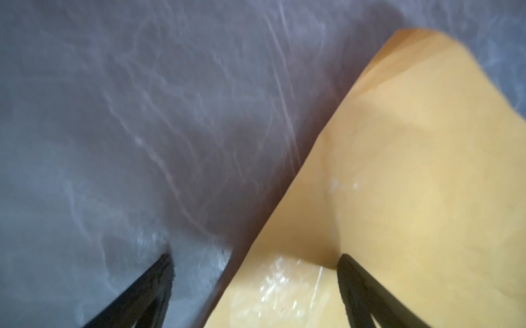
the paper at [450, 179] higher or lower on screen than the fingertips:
higher
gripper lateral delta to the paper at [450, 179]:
right 11 cm
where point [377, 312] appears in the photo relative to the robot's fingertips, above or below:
below
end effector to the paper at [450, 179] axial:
2 cm
